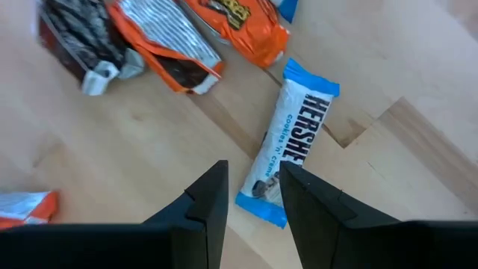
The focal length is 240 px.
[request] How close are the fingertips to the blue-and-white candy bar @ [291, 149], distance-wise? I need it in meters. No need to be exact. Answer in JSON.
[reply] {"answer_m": 0.03}
